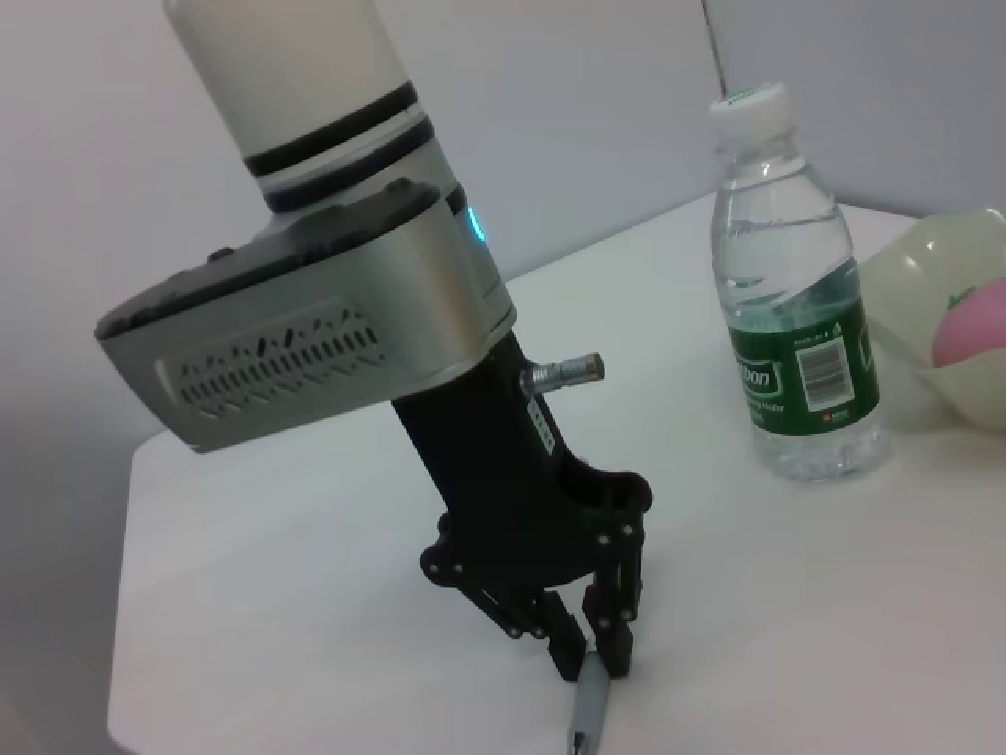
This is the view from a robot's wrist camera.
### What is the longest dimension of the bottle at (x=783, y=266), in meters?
0.177 m.

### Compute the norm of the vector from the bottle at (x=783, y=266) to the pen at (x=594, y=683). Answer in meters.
0.184 m.

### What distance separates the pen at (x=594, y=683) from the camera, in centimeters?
36.4 cm.

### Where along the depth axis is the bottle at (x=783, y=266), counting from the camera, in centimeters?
39.5 cm.

